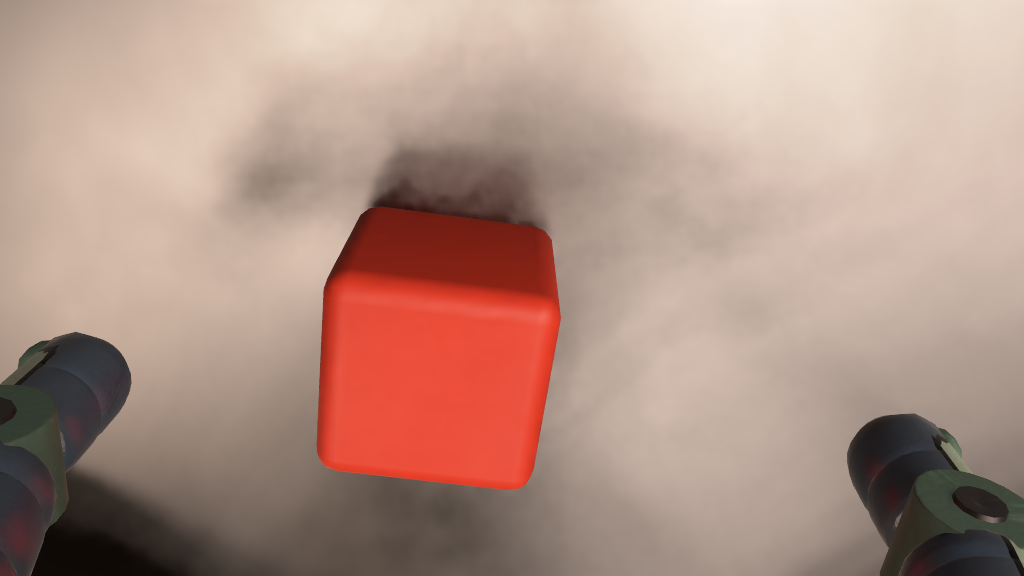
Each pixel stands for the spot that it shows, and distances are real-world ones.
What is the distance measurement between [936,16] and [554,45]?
0.164 feet

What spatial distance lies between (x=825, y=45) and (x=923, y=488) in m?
0.06

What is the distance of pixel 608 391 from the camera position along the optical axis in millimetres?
129

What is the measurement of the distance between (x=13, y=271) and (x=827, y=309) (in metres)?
0.12

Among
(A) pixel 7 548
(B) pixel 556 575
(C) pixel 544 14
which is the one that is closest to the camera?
(A) pixel 7 548

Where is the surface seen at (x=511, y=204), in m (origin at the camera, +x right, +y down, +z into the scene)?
(0.000, -0.012, 0.117)

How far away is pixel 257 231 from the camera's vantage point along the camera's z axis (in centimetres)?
11.8

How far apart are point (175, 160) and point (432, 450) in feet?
0.18

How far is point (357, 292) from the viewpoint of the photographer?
92 mm

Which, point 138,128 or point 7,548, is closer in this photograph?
point 7,548

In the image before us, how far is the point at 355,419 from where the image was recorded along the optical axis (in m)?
0.10

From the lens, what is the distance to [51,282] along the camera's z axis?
12.2cm

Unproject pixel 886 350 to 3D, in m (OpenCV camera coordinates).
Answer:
(0.058, 0.010, 0.126)

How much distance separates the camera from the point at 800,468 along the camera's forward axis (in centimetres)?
13.6

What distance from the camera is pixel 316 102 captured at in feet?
0.36

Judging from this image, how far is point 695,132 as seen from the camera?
0.368ft

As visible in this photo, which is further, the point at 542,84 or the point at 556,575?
the point at 556,575

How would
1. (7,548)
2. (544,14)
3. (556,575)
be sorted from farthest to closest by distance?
(556,575) > (544,14) > (7,548)

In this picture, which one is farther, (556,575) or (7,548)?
(556,575)

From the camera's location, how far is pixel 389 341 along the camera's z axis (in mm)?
94

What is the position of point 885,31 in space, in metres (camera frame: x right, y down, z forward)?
(0.049, -0.034, 0.107)

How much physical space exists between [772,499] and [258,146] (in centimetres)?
10.0

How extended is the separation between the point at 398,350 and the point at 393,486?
1.99 inches
